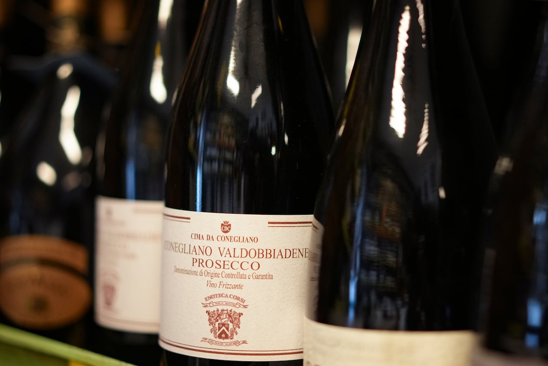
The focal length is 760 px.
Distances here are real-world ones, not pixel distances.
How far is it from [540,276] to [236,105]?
0.27 meters

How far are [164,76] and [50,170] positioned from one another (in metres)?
0.18

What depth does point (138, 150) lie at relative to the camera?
29.0 inches

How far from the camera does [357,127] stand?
50 centimetres

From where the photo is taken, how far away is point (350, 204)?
483 millimetres

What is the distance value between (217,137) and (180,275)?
105mm

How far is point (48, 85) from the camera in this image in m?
0.91

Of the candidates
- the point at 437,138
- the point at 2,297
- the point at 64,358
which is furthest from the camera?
the point at 2,297

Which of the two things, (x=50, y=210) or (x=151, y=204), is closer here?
(x=151, y=204)

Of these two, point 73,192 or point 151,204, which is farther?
point 73,192

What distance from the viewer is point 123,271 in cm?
67

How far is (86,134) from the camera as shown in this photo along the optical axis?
87 cm

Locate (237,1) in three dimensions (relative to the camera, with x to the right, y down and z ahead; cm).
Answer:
(-3, -14, 59)

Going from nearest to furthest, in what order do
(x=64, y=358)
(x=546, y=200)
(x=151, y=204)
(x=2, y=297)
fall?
(x=546, y=200) → (x=64, y=358) → (x=151, y=204) → (x=2, y=297)

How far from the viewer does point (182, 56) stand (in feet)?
2.51

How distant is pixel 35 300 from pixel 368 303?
45 cm

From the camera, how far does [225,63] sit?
583mm

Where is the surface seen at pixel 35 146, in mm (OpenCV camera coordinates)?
(-268, -41, 856)

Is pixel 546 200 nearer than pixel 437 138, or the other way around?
pixel 546 200

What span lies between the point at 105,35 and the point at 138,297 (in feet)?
1.31

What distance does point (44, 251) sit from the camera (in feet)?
2.58

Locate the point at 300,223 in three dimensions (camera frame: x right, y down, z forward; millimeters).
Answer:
(18, 28, 522)

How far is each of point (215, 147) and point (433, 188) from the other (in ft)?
0.56
